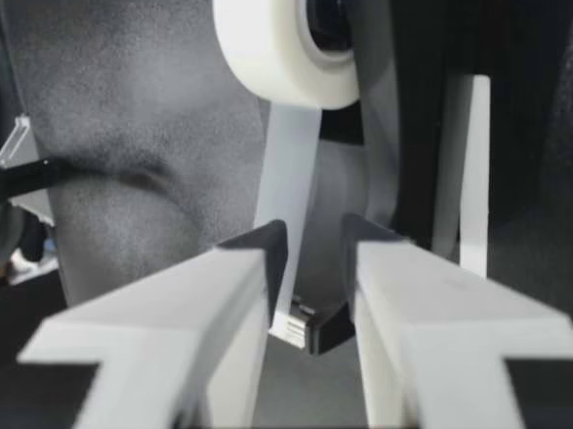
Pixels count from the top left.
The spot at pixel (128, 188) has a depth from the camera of 33.6 centimeters.
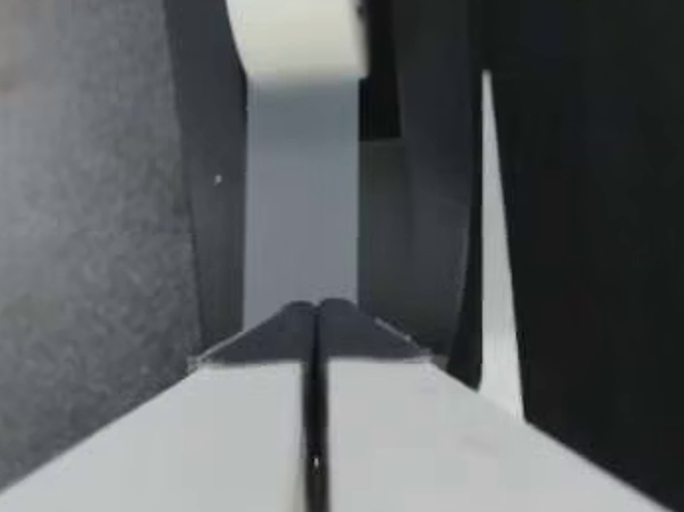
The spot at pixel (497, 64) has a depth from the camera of 25.4 centimeters.
